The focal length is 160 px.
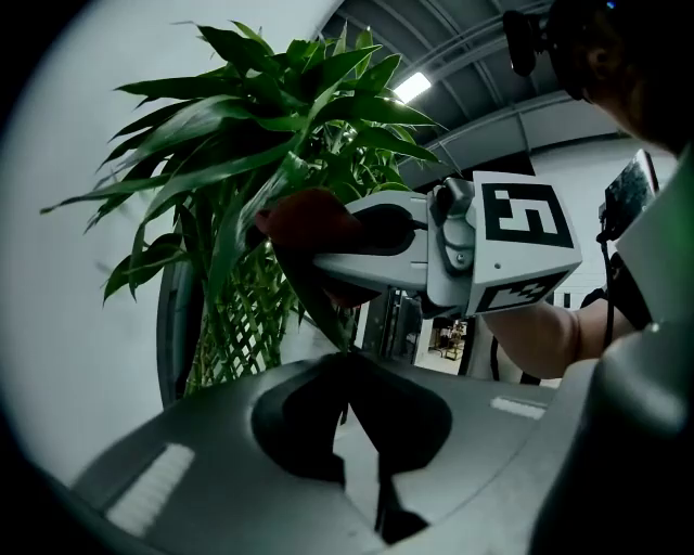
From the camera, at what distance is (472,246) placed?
0.298 feet

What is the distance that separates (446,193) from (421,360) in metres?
3.60

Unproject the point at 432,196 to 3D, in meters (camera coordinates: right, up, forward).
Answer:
(0.075, 0.069, 0.127)

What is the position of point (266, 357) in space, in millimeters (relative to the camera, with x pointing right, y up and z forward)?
(-168, -173, 302)

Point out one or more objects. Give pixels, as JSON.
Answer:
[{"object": "long green leaf", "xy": [318, 308]}]

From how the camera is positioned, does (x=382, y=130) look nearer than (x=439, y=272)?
No

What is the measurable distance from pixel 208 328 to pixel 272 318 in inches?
5.45

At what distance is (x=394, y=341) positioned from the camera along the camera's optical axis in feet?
7.26

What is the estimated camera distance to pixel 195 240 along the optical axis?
229 millimetres

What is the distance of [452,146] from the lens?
143.0 cm

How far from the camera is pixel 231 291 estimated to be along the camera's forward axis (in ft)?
0.82

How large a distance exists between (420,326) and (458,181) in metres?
3.03

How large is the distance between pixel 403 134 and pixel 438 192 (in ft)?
1.30

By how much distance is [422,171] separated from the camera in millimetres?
2008

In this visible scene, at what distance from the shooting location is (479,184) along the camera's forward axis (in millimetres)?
86

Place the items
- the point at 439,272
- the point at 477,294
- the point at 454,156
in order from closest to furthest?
the point at 477,294 < the point at 439,272 < the point at 454,156

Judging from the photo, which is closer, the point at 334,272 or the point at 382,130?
the point at 334,272

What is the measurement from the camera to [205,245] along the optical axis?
23.0 cm
